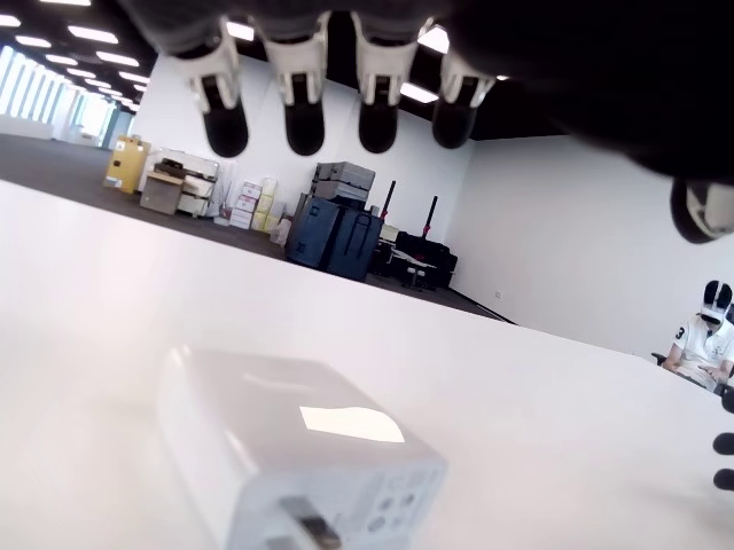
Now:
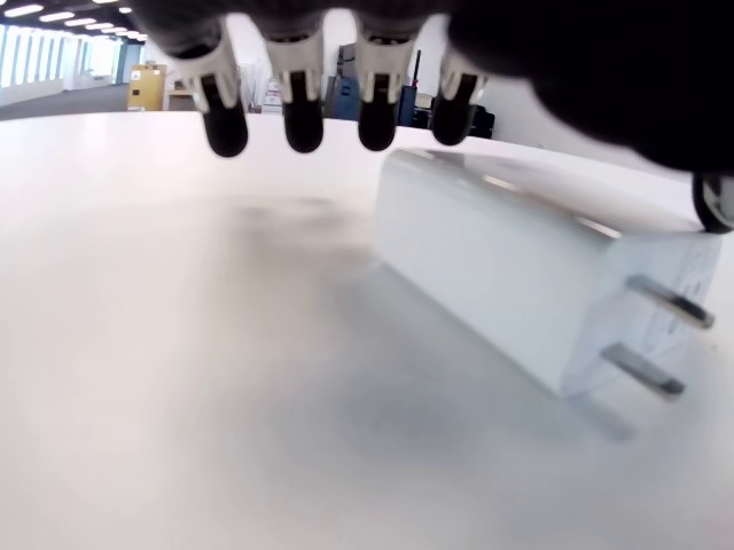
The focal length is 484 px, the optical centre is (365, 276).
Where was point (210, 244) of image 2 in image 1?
[80, 389]
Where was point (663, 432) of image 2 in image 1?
out of view
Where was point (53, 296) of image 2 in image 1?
out of view
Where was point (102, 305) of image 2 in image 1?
out of view
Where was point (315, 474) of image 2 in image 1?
out of view
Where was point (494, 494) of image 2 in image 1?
out of view
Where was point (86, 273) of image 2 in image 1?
out of view
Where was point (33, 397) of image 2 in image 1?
out of view
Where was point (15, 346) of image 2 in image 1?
out of view
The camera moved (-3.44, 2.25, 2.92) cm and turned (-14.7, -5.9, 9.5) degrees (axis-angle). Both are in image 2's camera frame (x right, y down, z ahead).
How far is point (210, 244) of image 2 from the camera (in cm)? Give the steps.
Same point in image 1: (80, 389)
Lens distortion: too large to triangulate
Depth ≈ 11.3 cm
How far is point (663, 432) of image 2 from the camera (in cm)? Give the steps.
Same point in image 1: out of view, so can't triangulate
Depth ≈ 6.6 cm
